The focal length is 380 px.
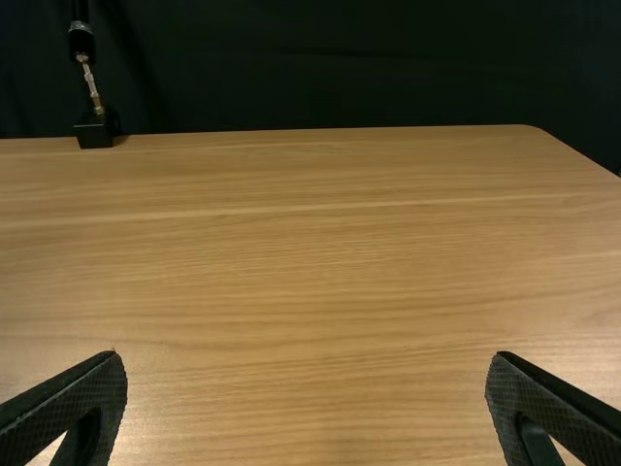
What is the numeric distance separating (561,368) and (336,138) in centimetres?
41.9

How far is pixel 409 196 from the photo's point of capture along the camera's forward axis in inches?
17.34

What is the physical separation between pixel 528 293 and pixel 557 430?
0.937 ft

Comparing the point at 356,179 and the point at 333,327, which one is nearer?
the point at 333,327

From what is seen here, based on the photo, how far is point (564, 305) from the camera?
0.30m

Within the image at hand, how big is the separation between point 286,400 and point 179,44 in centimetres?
57.3

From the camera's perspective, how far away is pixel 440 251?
359 mm

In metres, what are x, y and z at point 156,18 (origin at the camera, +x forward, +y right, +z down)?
(0.573, -0.227, -0.332)

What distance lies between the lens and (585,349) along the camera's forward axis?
271mm

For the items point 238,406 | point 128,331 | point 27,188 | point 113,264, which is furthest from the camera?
point 27,188

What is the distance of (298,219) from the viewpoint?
0.40 meters

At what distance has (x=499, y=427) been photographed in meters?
0.09

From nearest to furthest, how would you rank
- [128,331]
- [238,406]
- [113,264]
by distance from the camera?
[238,406] → [128,331] → [113,264]

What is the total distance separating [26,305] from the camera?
0.30 meters

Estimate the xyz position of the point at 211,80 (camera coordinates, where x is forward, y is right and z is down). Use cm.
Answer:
(62.7, -15.6, -25.8)

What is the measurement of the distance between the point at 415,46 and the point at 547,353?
0.52 meters

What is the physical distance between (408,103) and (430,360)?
1.698 feet

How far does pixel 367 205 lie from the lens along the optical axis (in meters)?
0.42

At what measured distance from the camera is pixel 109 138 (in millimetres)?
544

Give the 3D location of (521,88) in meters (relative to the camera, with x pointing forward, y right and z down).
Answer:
(0.651, 0.380, -0.255)

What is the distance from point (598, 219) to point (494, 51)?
356mm

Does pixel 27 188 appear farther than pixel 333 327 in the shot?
Yes

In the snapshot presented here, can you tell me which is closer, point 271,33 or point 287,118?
point 271,33
